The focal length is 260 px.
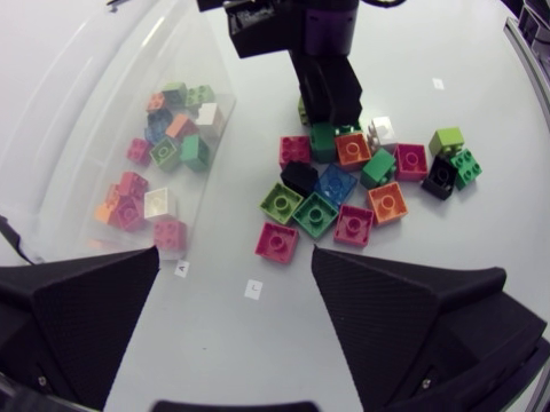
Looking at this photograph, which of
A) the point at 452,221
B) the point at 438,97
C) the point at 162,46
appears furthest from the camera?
the point at 438,97

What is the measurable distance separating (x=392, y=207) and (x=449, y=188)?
0.070 m

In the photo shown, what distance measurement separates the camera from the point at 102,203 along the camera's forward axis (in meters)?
0.137

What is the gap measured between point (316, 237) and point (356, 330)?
0.503ft

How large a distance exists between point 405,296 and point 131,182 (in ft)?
0.575

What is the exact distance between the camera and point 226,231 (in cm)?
27.1

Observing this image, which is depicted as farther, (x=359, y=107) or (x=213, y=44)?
(x=213, y=44)

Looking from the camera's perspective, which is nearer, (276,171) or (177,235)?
(177,235)

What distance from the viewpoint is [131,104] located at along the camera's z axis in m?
0.131

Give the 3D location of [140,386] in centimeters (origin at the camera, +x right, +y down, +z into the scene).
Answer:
(-15.1, 22.7, 22.9)

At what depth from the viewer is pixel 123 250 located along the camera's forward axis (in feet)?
0.550

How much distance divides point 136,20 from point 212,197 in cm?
61.3

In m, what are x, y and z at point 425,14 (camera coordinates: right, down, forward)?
(0.291, -0.327, 0.312)

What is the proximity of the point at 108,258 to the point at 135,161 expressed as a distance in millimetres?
110

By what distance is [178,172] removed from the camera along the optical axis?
225mm

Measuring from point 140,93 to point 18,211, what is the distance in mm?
198

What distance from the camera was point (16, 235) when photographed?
0.338 ft

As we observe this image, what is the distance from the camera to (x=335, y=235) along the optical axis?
224 millimetres

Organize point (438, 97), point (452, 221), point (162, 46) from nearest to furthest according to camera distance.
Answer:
1. point (162, 46)
2. point (452, 221)
3. point (438, 97)

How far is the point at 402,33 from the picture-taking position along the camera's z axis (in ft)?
1.004

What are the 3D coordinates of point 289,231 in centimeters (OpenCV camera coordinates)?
(1.3, 2.4, 23.7)

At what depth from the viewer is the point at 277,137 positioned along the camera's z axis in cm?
29.2

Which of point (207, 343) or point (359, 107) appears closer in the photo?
point (359, 107)
